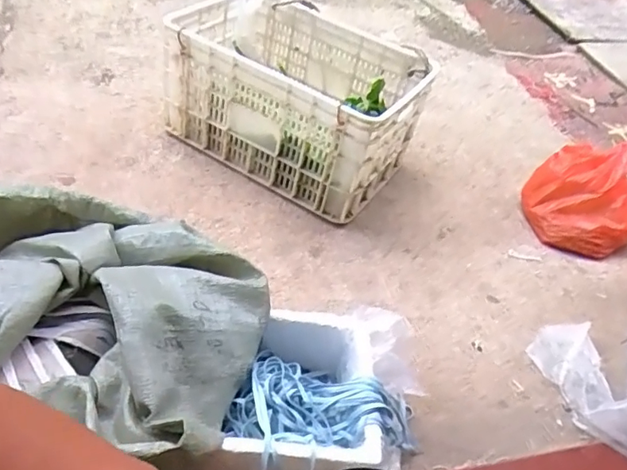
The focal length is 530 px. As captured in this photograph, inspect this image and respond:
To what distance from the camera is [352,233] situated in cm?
128.3

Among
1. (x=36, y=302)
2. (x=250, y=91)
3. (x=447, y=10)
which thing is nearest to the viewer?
(x=36, y=302)

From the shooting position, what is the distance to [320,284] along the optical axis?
1.158m

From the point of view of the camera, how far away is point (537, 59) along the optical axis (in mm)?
2047

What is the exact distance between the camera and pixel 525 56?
203.5 centimetres

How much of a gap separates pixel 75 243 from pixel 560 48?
6.578 ft

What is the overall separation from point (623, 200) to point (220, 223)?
98.3 centimetres

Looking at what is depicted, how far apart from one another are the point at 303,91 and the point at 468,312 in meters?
0.590

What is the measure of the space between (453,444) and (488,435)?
0.074m

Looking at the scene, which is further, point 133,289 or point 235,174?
point 235,174

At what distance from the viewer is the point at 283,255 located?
1208mm

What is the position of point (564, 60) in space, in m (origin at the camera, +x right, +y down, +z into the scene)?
(0.962, -0.668, 2.074)

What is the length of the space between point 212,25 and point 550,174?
0.952 m

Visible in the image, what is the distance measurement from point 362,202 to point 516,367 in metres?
0.507

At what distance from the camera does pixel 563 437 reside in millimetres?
962

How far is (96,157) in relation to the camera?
4.309 feet

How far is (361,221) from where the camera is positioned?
1301 millimetres

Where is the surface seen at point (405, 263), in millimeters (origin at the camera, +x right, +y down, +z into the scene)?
(213, 66, 1244)

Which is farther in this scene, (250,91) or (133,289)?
(250,91)

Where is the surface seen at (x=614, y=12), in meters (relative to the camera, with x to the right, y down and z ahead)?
(1.318, -0.976, 2.376)

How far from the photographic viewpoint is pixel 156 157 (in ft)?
4.555

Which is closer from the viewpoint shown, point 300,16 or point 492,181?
point 300,16

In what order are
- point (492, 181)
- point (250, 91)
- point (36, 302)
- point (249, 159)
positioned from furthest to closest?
point (492, 181) → point (249, 159) → point (250, 91) → point (36, 302)
